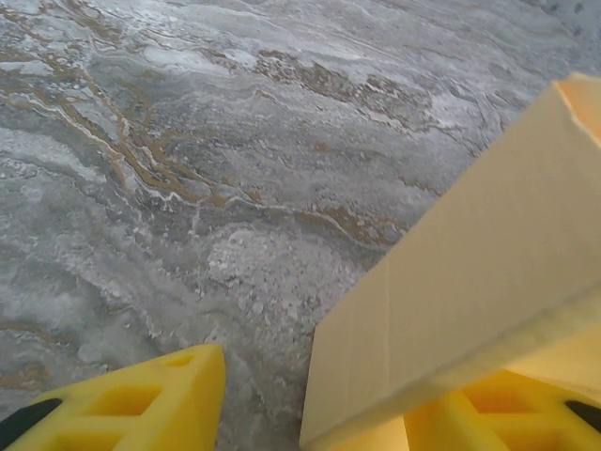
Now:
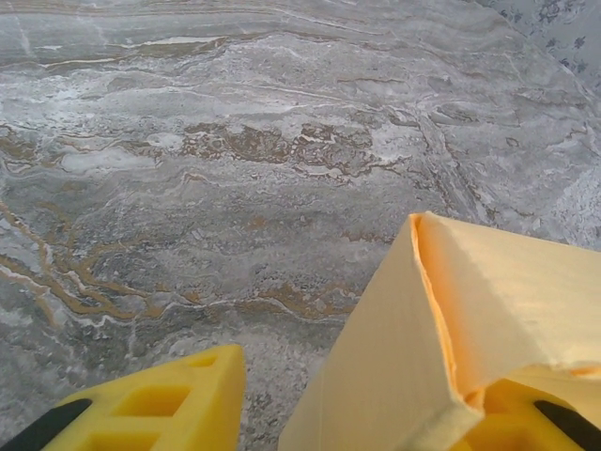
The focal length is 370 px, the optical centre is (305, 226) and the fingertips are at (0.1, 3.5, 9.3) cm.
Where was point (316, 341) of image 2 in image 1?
[367, 263]
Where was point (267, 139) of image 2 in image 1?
[334, 79]
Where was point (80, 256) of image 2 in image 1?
[154, 136]
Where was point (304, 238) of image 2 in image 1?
[363, 172]
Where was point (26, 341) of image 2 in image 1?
[99, 196]
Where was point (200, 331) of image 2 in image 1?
[259, 227]
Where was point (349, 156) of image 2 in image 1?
[410, 112]
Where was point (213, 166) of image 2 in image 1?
[283, 90]
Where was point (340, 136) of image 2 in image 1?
[402, 93]
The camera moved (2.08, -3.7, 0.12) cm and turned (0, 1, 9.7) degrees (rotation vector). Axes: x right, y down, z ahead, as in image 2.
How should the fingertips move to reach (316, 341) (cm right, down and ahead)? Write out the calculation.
Match in image 1: (367, 263)
Lens distortion: small
With the camera's turn undone = (367, 263) rotated by (0, -1, -9.7) degrees = (366, 252)
Disparity in y = 252 - 341 = -89 px
Pixels from centre = 252 - 226 = 26 px
Depth = (focal length * move down - pixels from centre * move ahead) / disparity = (370 * (-3.7) - 26 * 0.12) / (-89) = (-1369 - 3.12) / (-89) = -1372.12 / (-89) = 15.4 cm
Right of the camera = (x - centre x) * depth / focal length = (316 - 305) * 15.4 / 370 = 0.5 cm
Down from the camera = (y - centre y) * depth / focal length = (341 - 226) * 15.4 / 370 = 4.8 cm
Offset = (right, down, depth) - fingertips = (0.5, 4.8, 15.4) - (0.1, 3.5, 9.3) = (0.4, 1.3, 6.1) cm
Would closing now pinch that exact spot? no
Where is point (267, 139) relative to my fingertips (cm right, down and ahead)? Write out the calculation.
Match in image 1: (334, 79)
Lens distortion: small
With the camera's turn undone = (334, 79) rotated by (0, -1, -9.7) degrees = (302, 77)
Disparity in y = 77 - 139 = -62 px
Pixels from centre = 77 - 226 = -149 px
Depth = (focal length * move down - pixels from centre * move ahead) / disparity = (370 * (-3.7) - (-149) * 0.12) / (-62) = (-1369 - (-17.88)) / (-62) = -1351.12 / (-62) = 21.8 cm
Right of the camera = (x - centre x) * depth / focal length = (267 - 305) * 21.8 / 370 = -2.2 cm
Down from the camera = (y - centre y) * depth / focal length = (139 - 226) * 21.8 / 370 = -5.1 cm
Offset = (right, down, depth) - fingertips = (-2.2, -5.1, 21.8) - (0.1, 3.5, 9.3) = (-2.3, -8.6, 12.5) cm
Would closing now pinch that exact spot? no
